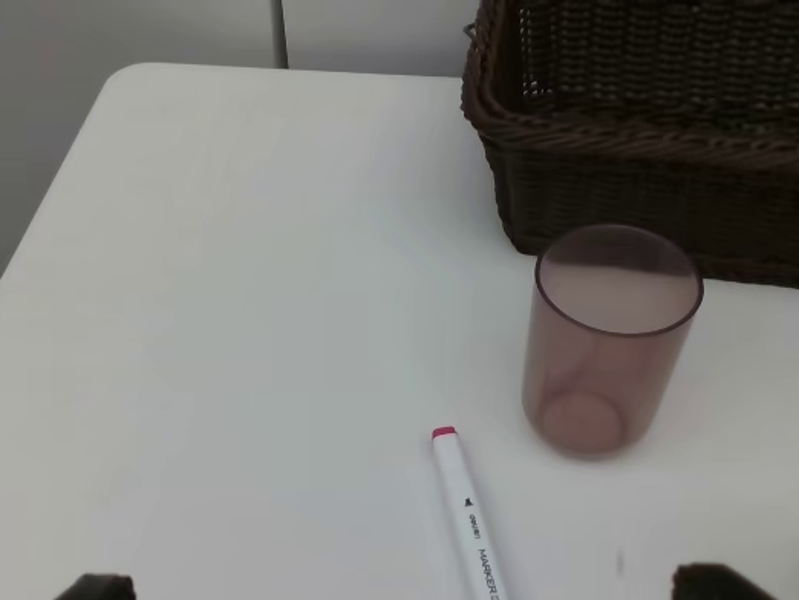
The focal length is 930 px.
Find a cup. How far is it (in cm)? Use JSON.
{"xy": [609, 339], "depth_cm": 34.2}
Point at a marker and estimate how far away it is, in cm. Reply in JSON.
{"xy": [487, 571], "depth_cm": 36.0}
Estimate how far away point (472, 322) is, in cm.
46.2
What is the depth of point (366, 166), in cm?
54.5
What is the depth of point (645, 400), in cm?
37.6
